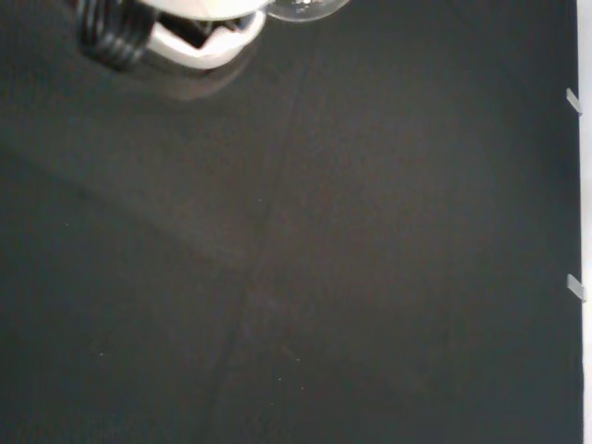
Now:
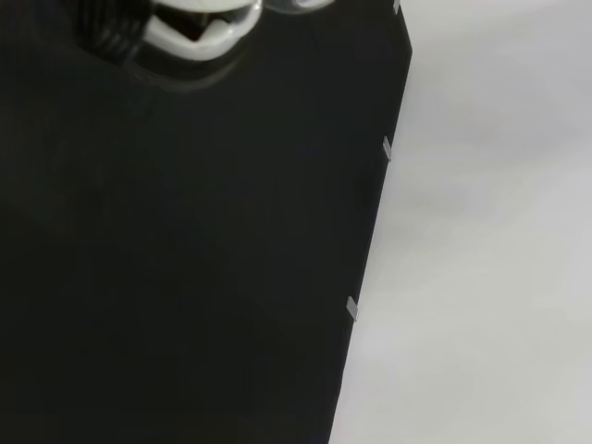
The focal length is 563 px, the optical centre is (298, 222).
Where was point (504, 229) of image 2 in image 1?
out of view
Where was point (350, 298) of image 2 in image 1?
[570, 276]
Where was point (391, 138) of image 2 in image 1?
[576, 88]
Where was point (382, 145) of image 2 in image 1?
[566, 99]
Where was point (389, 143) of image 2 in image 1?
[575, 95]
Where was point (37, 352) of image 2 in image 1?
[236, 375]
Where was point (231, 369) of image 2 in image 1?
[443, 372]
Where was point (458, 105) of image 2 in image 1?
out of view
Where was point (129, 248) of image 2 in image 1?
[302, 261]
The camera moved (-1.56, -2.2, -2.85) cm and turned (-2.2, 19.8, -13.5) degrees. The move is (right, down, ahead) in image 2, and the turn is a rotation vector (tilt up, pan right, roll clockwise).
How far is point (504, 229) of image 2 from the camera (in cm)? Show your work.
In image 1: out of view, so can't triangulate
Estimated depth ≈ 76.6 cm
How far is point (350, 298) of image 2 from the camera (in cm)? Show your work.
In image 1: (570, 276)
Lens distortion: small
Without the rotation = (570, 276) rotated by (2.2, -19.8, 13.5) degrees = (343, 285)
Parallax in y = 285 - 298 = -13 px
Pixels from centre = 285 - 222 = 63 px
Depth = (focal length * move down - pixels from centre * move ahead) / parallax = (563 * (-2.2) - 63 * (-2.85)) / (-13) = (-1238.6 - (-179.55)) / (-13) = -1059.05 / (-13) = 81.5 cm
